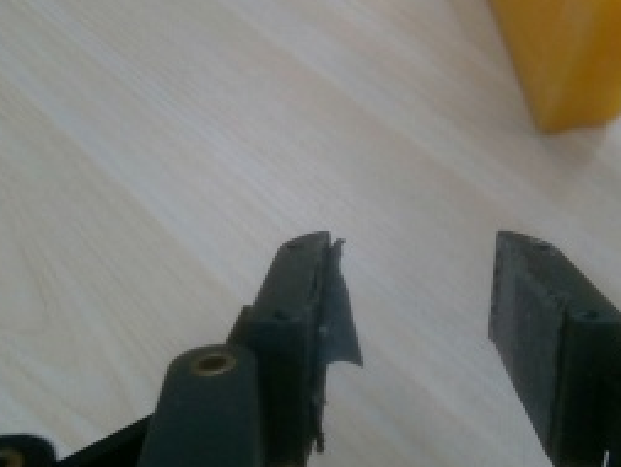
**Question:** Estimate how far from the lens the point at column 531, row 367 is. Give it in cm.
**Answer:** 8.2 centimeters.

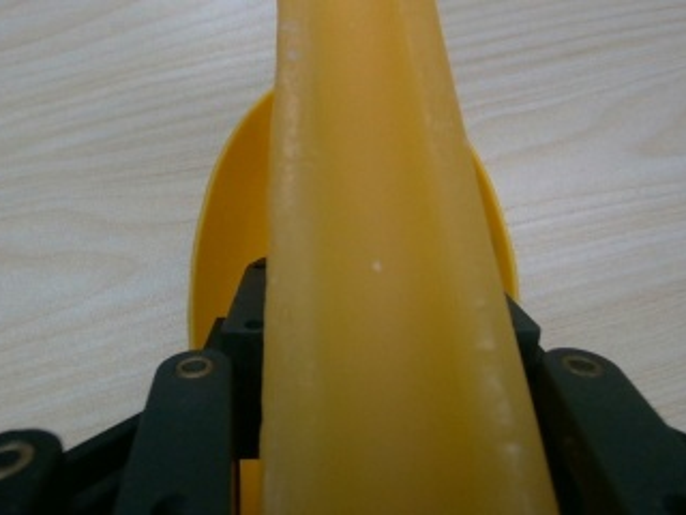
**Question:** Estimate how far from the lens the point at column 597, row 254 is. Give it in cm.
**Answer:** 18.0 centimeters.

